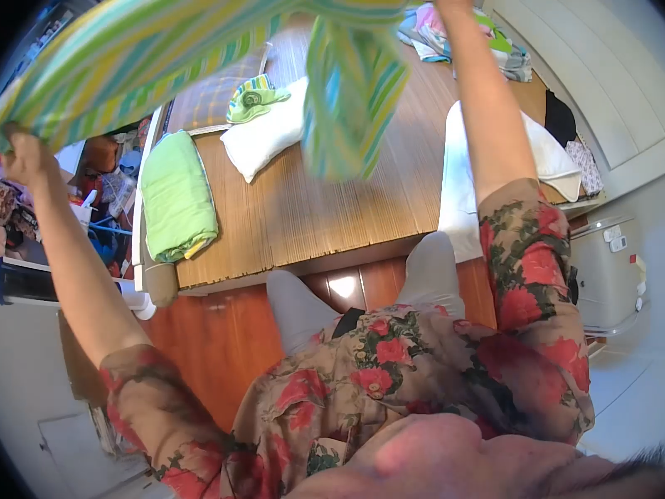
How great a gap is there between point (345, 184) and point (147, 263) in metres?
0.759

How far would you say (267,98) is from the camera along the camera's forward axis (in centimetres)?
79.2

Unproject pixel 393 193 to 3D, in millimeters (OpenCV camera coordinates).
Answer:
(184, -172, 751)

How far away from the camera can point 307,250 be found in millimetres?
752

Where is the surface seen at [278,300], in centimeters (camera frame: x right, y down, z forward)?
(-15.1, 13.8, 68.5)

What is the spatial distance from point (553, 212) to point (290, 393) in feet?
1.115

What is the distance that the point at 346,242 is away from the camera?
0.742 m

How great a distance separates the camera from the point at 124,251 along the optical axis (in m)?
1.312

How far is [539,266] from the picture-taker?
17.4 centimetres

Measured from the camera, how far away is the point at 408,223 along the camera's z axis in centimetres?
72.8

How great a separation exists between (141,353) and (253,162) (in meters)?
0.706

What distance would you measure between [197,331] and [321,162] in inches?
42.64

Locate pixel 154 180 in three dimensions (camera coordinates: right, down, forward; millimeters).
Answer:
(-644, -253, 735)

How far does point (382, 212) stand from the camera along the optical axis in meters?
0.745

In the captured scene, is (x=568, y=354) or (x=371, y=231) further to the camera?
(x=371, y=231)

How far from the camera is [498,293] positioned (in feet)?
0.692

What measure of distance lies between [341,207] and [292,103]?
0.424 m

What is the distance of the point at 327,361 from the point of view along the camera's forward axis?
1.072 ft

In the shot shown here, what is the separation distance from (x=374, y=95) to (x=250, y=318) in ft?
3.467

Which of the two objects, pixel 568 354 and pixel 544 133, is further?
pixel 544 133
